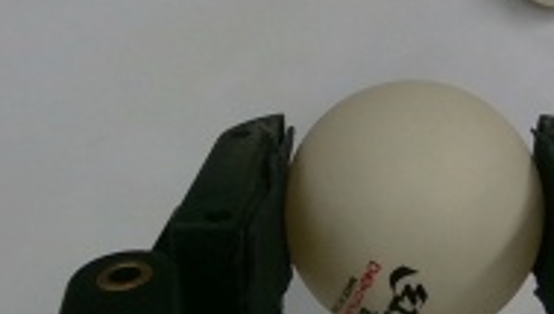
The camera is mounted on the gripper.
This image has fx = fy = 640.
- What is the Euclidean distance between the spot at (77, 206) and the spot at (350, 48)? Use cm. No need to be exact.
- 12 centimetres
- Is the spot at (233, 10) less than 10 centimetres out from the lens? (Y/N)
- N
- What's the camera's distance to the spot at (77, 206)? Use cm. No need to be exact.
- 24 centimetres
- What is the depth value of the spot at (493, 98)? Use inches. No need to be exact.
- 10 inches
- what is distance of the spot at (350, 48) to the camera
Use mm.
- 261 millimetres
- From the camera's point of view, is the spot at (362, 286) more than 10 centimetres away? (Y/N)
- N
